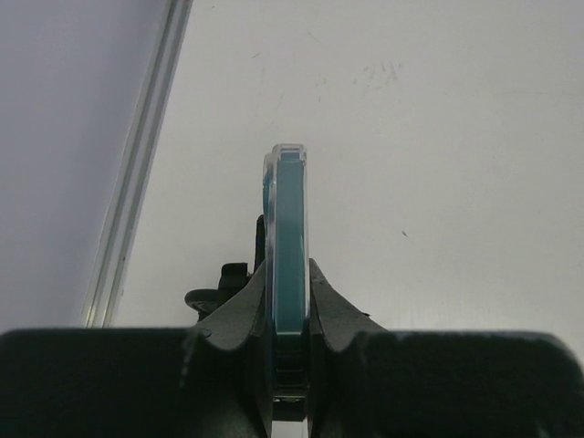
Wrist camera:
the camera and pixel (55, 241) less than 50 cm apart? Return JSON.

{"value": true}

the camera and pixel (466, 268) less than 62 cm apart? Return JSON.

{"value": true}

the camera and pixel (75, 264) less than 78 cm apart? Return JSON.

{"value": true}

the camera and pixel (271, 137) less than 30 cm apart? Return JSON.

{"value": false}

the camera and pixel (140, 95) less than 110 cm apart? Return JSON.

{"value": true}

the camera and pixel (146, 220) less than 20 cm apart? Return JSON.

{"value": false}

